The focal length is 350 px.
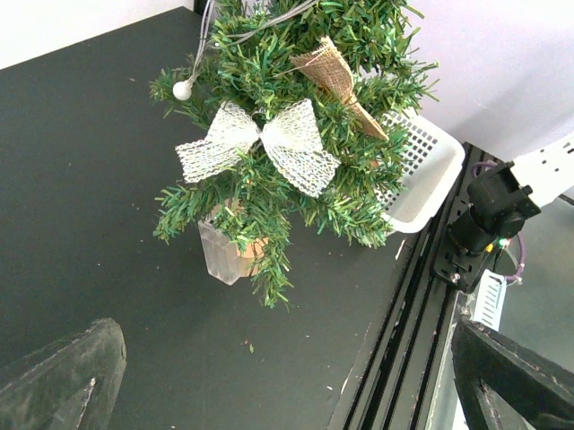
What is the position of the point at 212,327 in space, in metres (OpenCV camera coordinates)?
(-0.088, 0.127, 0.407)

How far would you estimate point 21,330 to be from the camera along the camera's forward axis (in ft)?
1.169

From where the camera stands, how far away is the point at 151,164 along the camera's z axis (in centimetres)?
52.9

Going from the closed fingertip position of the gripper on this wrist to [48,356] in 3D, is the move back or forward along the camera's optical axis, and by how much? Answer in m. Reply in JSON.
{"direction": "back", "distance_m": 0.026}

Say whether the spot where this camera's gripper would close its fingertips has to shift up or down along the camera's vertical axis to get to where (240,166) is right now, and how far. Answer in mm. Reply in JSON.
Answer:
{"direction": "up", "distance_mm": 67}

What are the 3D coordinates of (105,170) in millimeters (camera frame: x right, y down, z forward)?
(-261, -67, 500)

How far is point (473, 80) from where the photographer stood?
715mm

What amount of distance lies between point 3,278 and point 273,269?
30.7 centimetres

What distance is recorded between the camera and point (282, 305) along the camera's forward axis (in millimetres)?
446

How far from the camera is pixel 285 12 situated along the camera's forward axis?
0.202 meters

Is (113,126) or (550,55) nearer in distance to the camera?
(113,126)

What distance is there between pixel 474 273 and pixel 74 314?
1.806 feet

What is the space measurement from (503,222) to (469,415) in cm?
46.8

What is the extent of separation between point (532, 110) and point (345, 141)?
671mm

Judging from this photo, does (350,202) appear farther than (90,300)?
No

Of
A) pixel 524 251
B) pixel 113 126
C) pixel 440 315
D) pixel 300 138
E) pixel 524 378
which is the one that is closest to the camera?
pixel 524 378

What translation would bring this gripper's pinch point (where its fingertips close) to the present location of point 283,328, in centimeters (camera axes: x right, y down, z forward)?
(-0.6, 10.2, 33.3)

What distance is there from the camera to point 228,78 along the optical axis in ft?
0.722

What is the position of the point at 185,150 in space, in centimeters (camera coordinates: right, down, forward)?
(-7.5, -4.8, 25.5)

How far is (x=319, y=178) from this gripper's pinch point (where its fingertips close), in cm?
15.3

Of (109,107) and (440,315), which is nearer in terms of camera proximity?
(440,315)

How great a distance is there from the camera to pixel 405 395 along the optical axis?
0.419 metres

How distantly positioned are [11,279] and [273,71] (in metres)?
0.375

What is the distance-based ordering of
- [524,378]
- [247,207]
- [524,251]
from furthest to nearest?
[524,251], [247,207], [524,378]

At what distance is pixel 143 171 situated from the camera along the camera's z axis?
0.517 meters

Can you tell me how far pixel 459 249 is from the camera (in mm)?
567

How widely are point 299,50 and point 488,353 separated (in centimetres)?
19.3
